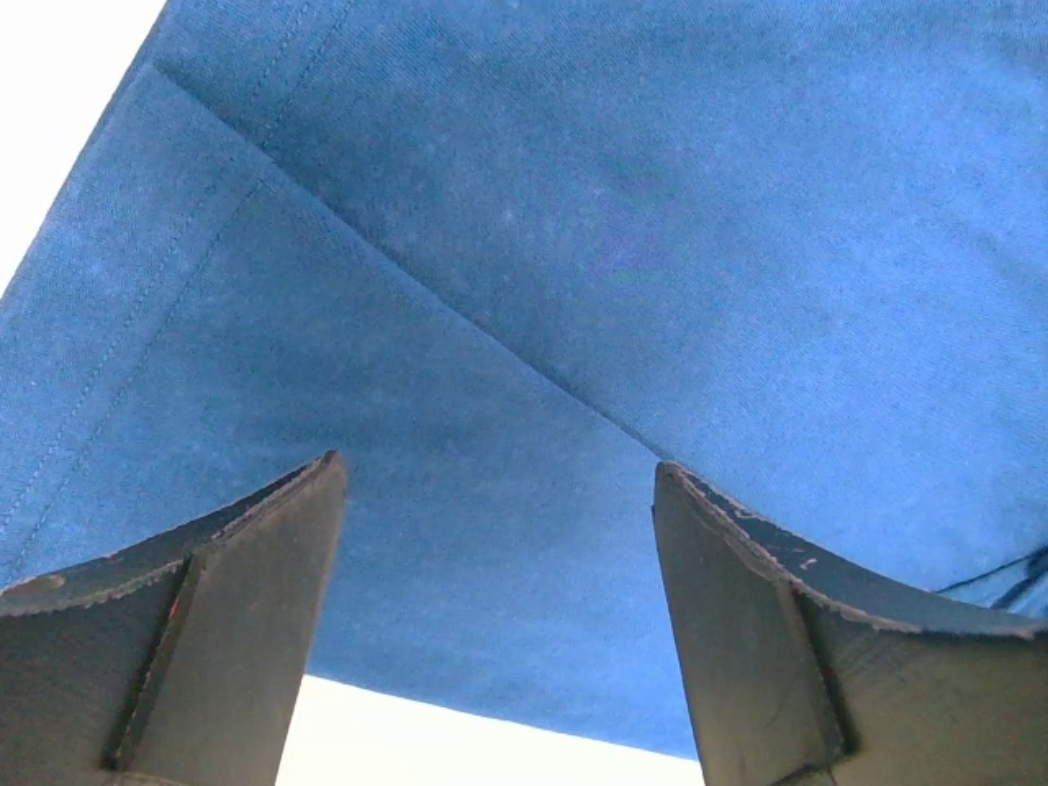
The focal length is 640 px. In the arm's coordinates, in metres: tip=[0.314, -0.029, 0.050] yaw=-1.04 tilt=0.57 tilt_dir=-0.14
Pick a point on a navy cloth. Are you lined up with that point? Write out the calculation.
Navy cloth: at (514, 252)
Where the gripper would land: (450, 402)
Error right in the image: about 0.020 m
Error up in the image: about 0.042 m
Image right, in the arm's axes = (cos(yaw), sin(yaw)) = (cos(-1.04), sin(-1.04)) = (0.506, -0.862)
Image up, in the arm's axes = (-sin(yaw), cos(yaw)) = (0.862, 0.506)
Move = error right * image right + error up * image up = 0.020 * (0.506, -0.862) + 0.042 * (0.862, 0.506) = (0.046, 0.004) m
Goal = tip + move = (0.314, -0.029) + (0.046, 0.004) = (0.360, -0.025) m
Distance to move = sqrt(0.046^2 + 0.004^2) = 0.046 m
Lined up (within 0.02 m)? 0.046 >= 0.02, so no
